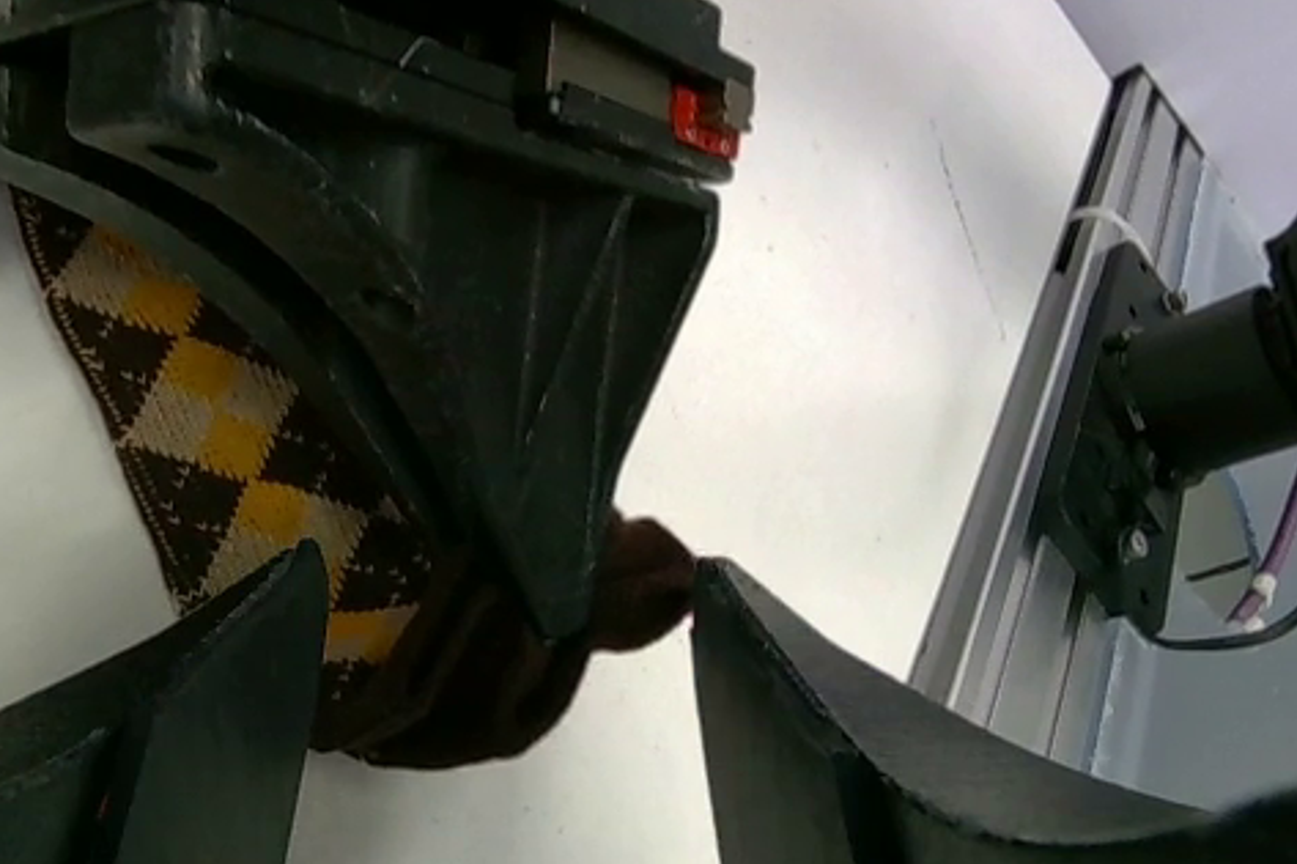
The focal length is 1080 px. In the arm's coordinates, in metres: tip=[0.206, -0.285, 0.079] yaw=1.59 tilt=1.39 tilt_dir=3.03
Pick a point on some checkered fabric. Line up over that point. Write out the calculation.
Checkered fabric: at (237, 470)
Where the gripper would land: (290, 681)
Gap right in the image ≈ -0.019 m
Gap up in the image ≈ 0.035 m
Image right, in the arm's axes = (cos(yaw), sin(yaw)) = (cos(1.59), sin(1.59)) = (-0.019, 1.000)
Image up, in the arm's axes = (-sin(yaw), cos(yaw)) = (-1.000, -0.019)
Move = gap right * image right + gap up * image up = -0.019 * (-0.019, 1.000) + 0.035 * (-1.000, -0.019) = (-0.035, -0.020) m
Target = tip + move = (0.206, -0.285) + (-0.035, -0.020) = (0.171, -0.305) m
Length of the move = sqrt((-0.035)^2 + (-0.020)^2) = 0.040 m
Lined up before the move (within 0.02 m)? 0.040 >= 0.02, so no
